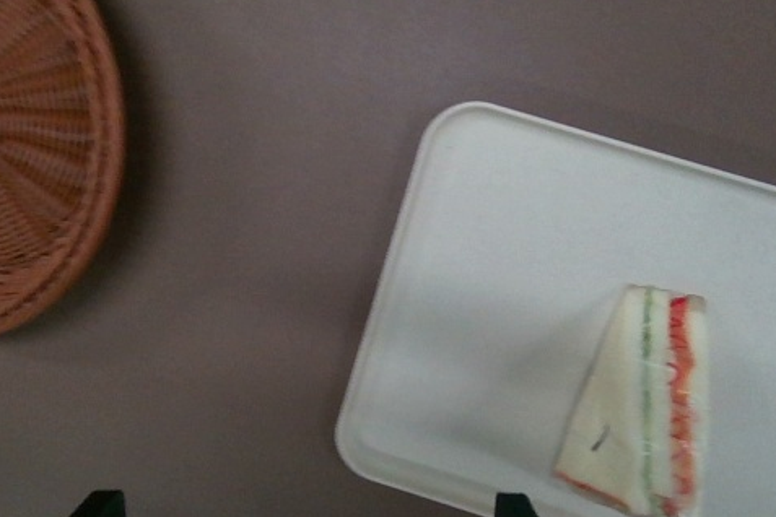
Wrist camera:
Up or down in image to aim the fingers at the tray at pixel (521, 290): up
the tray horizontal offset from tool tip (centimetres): 11.8 to the right
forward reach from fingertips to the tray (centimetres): 25.5
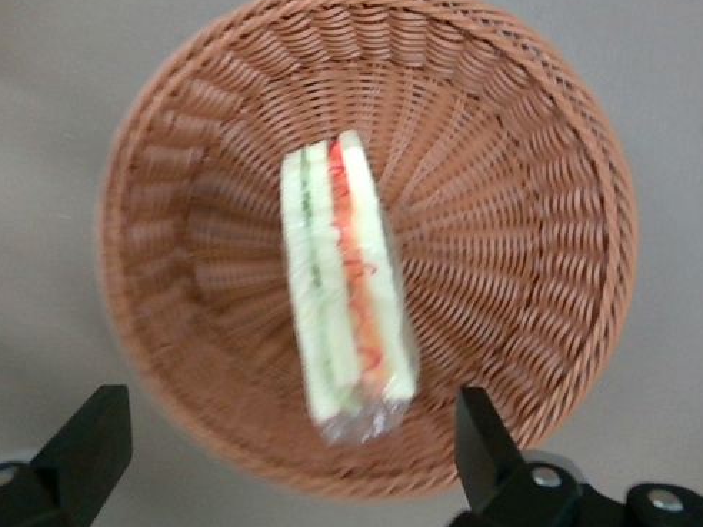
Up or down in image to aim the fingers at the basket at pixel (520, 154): up
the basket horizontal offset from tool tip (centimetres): 12.0 to the right
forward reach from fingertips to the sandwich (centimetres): 9.8
